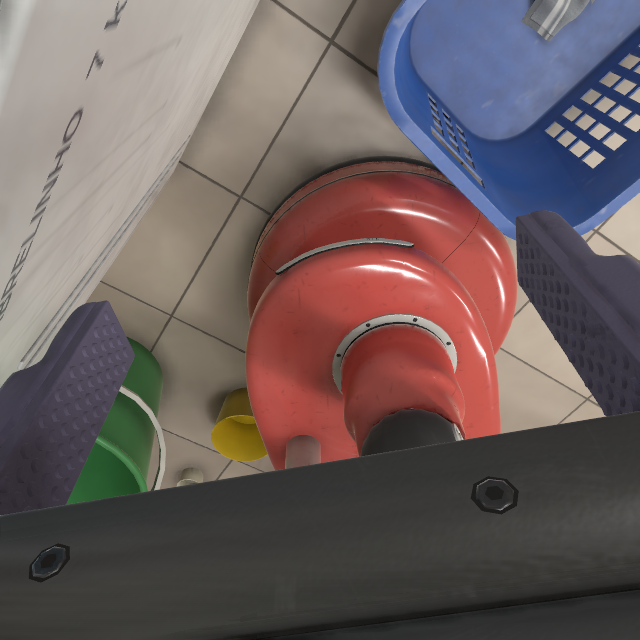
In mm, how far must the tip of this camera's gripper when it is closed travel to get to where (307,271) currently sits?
526

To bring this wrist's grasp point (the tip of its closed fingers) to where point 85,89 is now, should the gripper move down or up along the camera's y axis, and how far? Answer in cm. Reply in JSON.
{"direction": "up", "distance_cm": 6.7}

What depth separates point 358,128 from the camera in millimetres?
938

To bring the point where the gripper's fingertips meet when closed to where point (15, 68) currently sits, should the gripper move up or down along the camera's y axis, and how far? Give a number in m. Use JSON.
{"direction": "up", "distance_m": 0.047}

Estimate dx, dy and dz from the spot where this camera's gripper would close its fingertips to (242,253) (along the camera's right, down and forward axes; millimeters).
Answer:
(-147, -120, 907)

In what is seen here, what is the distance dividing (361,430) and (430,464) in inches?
22.79

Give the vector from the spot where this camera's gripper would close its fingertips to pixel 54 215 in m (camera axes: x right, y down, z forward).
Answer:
(-0.110, -0.036, 0.080)

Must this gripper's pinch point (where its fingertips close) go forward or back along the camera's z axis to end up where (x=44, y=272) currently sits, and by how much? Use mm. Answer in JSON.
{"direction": "forward", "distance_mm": 124}

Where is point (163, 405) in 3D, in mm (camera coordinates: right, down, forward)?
(-358, 196, 1260)

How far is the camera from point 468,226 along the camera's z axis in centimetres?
85.9

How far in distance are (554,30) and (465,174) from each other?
33.5 cm

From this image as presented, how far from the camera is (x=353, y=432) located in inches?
25.95

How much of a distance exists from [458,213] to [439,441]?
42.7 centimetres

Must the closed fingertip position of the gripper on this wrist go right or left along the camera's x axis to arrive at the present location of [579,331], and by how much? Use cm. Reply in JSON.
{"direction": "right", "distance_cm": 5.4}

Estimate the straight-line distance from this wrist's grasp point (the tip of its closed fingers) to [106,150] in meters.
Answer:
0.17

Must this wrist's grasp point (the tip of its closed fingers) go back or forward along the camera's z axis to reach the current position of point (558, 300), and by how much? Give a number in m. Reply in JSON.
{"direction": "back", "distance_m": 0.033}

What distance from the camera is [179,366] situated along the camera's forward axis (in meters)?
1.20

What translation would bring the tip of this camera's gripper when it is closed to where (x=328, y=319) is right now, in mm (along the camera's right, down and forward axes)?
(13, 8, 550)

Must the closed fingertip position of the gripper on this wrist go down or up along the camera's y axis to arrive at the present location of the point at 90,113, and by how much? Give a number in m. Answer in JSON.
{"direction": "up", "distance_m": 0.068}

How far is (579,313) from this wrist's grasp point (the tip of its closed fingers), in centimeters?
7.0
